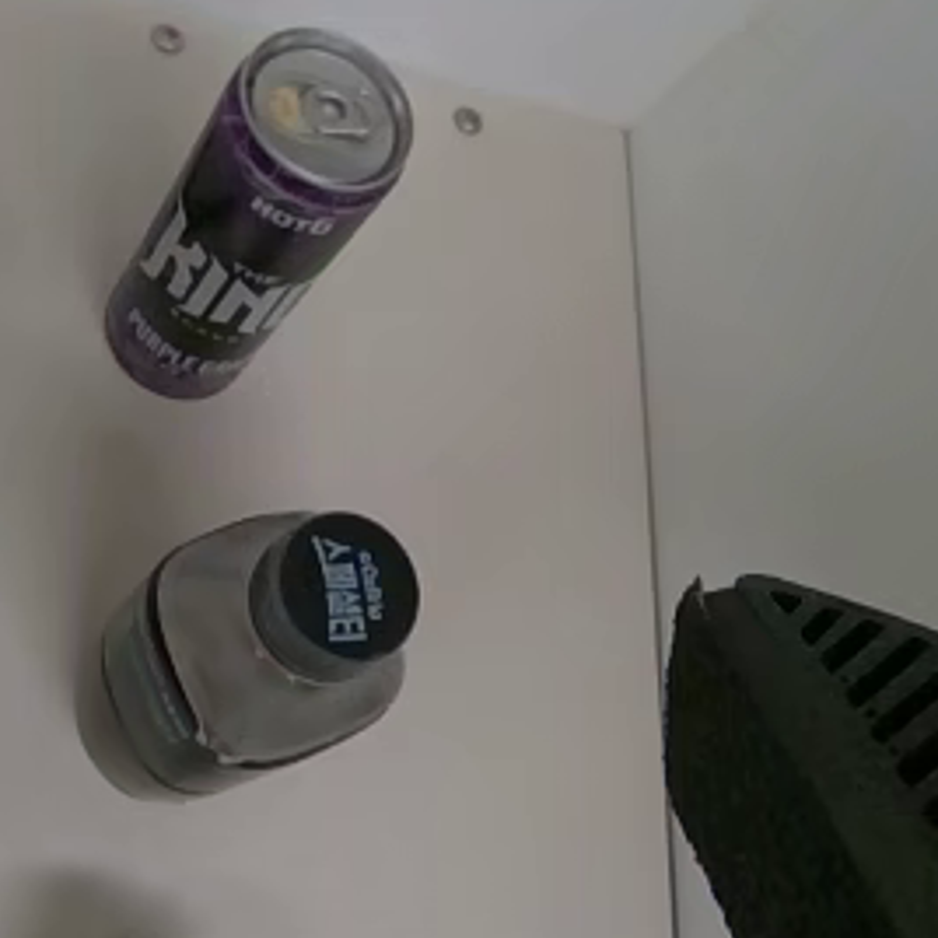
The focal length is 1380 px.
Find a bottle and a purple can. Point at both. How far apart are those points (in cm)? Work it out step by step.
Bottle: pixel (253, 656), depth ≈ 34.9 cm
Purple can: pixel (309, 134), depth ≈ 39.4 cm
Offset across the image ≈ 14.6 cm
Depth offset = 39.4 - 34.9 = 4.5 cm
Distance = √(offset across the image² + depth offset²) = √(14.6² + 4.5²) = 15.3 cm
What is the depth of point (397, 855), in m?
0.499
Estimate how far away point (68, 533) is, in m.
0.489
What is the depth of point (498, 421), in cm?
57.5
